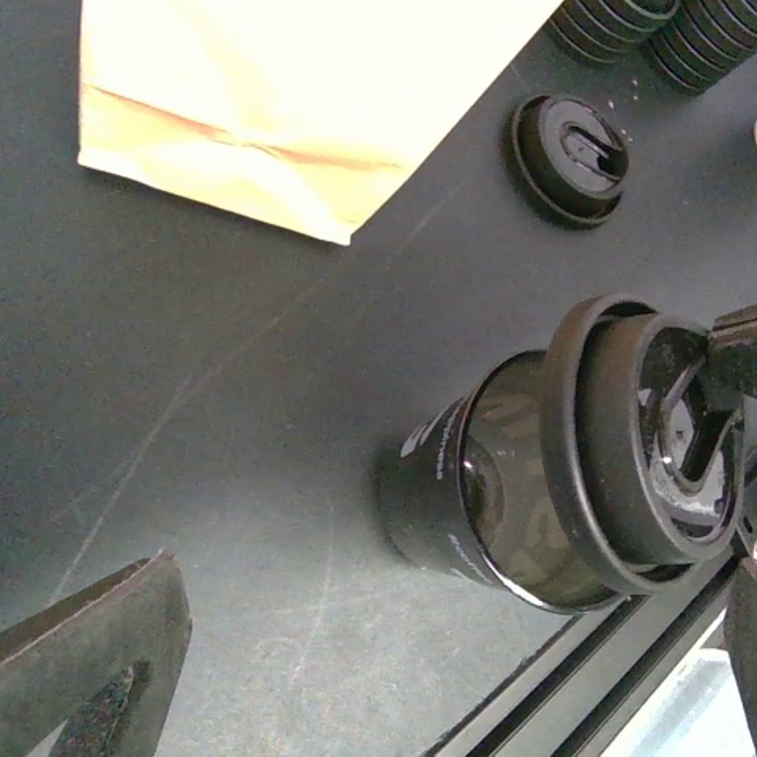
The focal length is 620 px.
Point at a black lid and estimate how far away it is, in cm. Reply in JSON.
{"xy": [570, 153], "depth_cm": 36.2}
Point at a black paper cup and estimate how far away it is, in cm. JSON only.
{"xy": [464, 497], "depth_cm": 18.5}
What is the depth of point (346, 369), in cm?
27.7
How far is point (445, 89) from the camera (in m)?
0.191
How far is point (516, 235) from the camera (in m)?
0.349
